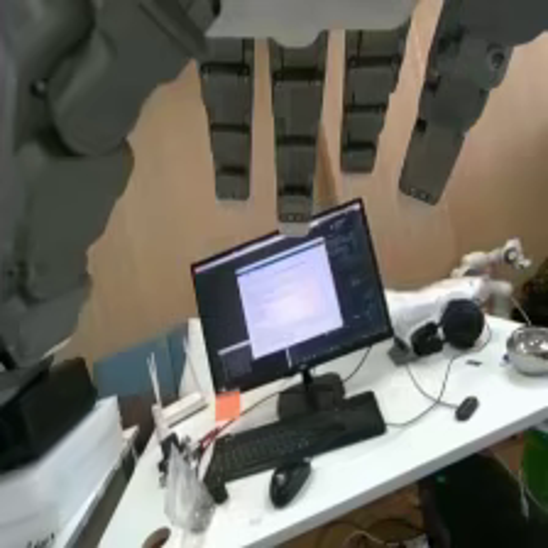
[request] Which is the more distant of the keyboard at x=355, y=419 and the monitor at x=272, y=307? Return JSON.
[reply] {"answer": "monitor"}
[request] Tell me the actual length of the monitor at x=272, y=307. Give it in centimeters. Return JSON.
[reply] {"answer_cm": 52.5}
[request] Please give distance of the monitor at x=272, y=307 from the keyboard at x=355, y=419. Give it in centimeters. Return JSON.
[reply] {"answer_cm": 33.4}
